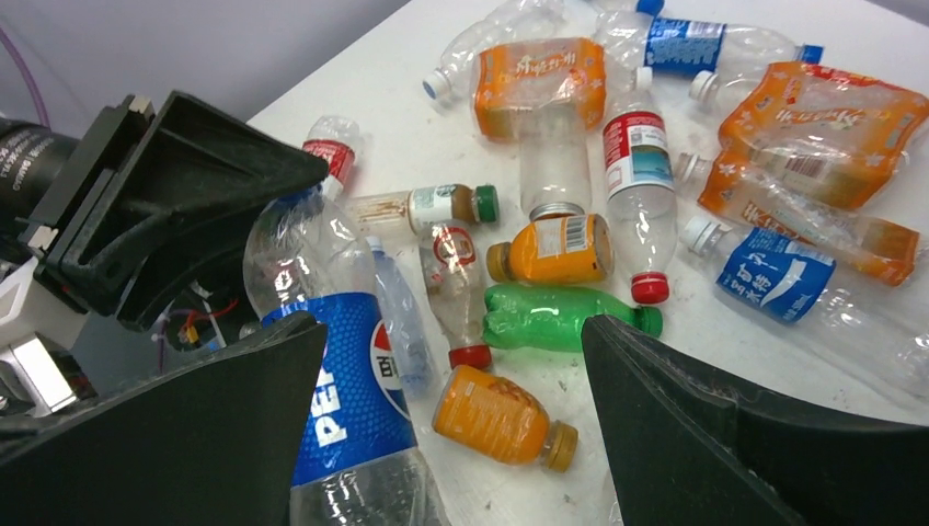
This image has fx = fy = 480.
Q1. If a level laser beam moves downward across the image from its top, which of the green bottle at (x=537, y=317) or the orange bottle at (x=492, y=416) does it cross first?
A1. The green bottle.

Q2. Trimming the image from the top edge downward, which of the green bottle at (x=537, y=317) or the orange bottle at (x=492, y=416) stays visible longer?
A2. The orange bottle.

